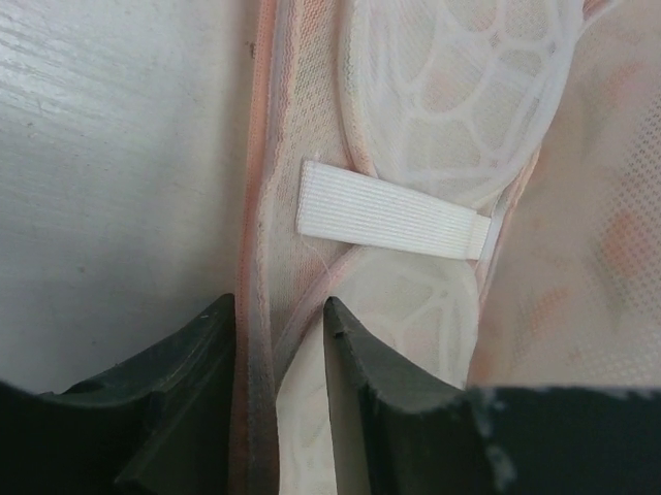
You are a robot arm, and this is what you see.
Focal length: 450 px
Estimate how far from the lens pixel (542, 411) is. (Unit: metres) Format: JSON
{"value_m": 0.033}
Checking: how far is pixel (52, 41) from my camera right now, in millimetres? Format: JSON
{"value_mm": 99}
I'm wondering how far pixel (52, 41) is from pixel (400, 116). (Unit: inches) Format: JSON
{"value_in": 4.3}
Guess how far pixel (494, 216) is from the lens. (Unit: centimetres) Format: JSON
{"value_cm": 22.1}
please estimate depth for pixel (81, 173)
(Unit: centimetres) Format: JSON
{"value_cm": 10.9}
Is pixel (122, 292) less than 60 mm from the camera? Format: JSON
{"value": false}
